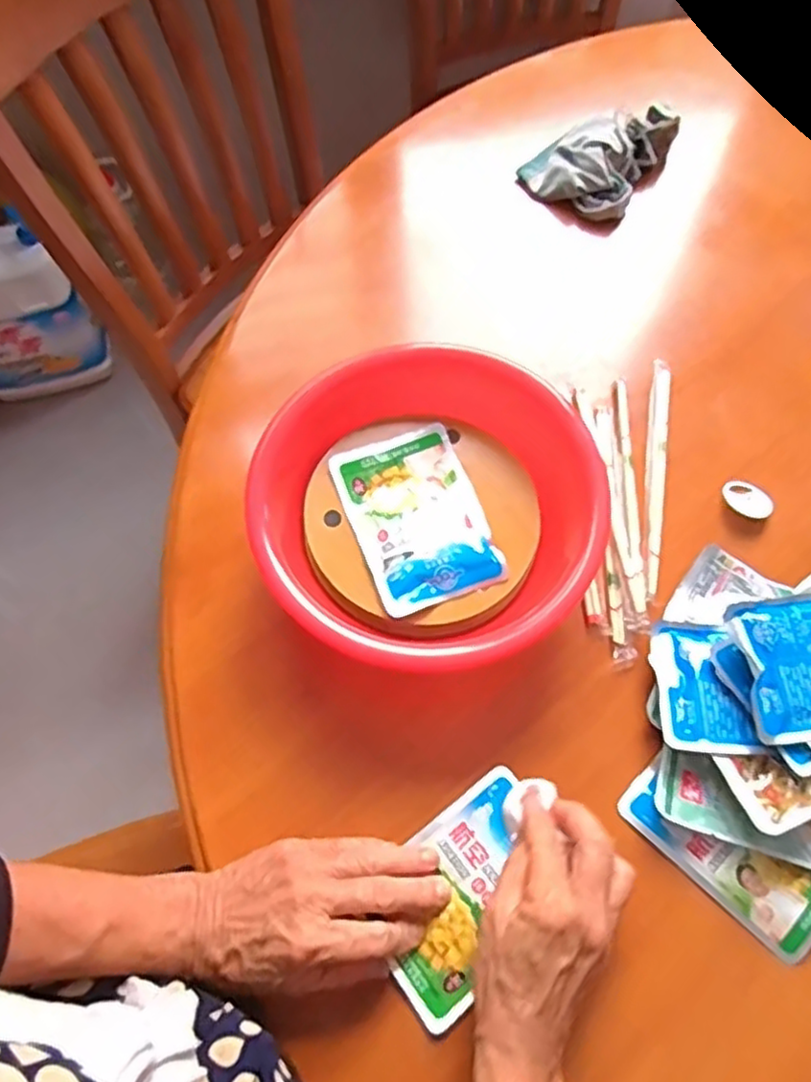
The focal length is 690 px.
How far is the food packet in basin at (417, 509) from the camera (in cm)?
48.5
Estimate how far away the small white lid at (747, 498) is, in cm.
52.3
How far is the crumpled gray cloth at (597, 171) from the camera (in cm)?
66.2
